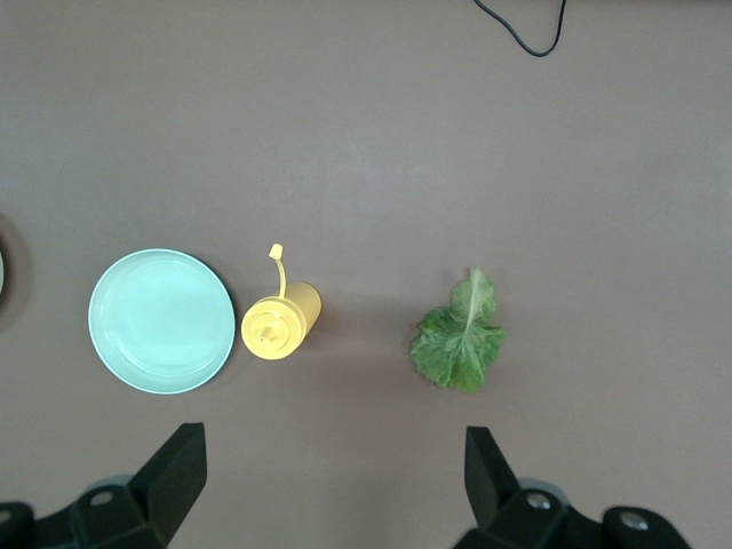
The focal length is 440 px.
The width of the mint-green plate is 19.5 centimetres.
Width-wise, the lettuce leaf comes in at 13.2 centimetres.
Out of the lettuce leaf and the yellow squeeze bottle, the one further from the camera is the lettuce leaf.
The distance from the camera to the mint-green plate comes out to 60.4 centimetres.
